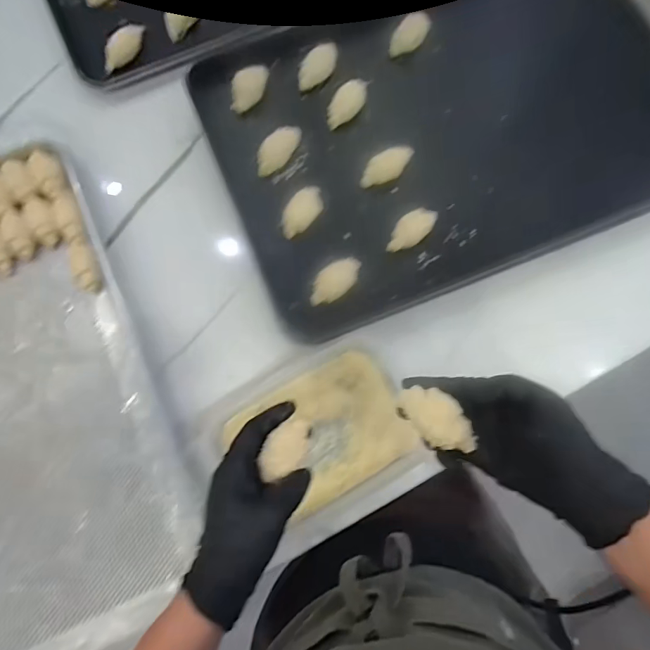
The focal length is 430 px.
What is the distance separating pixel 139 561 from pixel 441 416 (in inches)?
14.34

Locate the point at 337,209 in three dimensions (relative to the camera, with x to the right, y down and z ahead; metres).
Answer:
(0.016, -0.145, 0.537)

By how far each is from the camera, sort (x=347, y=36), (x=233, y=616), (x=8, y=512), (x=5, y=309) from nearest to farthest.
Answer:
(x=233, y=616), (x=8, y=512), (x=5, y=309), (x=347, y=36)

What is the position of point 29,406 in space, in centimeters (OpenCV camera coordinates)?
(-34.4, 9.5, 49.6)

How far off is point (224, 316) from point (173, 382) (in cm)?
9.7

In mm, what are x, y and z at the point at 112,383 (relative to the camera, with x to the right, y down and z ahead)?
(-249, 69, 500)

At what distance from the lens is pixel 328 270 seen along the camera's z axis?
50.1 centimetres

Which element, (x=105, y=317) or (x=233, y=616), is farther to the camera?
(x=105, y=317)

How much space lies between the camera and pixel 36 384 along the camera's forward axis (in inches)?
19.93

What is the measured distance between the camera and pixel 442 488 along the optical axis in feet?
1.672

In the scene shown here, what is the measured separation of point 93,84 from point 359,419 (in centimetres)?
56.8

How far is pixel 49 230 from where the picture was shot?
535 millimetres

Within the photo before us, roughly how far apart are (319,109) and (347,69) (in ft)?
0.248

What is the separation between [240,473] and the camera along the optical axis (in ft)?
1.147

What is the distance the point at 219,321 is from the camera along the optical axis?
52.4 centimetres

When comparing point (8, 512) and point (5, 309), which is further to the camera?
point (5, 309)

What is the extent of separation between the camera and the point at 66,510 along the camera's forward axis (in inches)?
18.70

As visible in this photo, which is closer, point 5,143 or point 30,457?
point 30,457

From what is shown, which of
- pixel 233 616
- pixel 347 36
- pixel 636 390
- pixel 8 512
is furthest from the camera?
pixel 636 390

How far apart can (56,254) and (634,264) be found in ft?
2.413

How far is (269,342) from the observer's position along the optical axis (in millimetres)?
509

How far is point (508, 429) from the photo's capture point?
0.329 m

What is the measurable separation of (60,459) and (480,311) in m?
0.528
